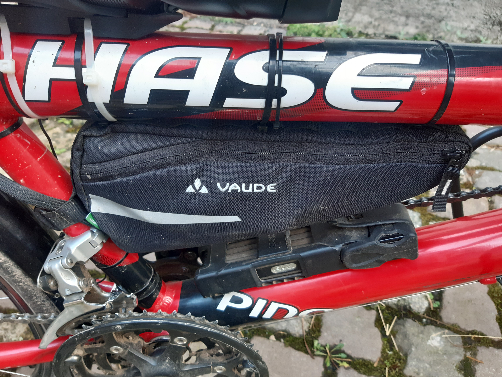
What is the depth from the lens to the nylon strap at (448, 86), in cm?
25.8
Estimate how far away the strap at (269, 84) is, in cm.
25.6
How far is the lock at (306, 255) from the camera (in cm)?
35.7
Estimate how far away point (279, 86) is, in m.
0.253
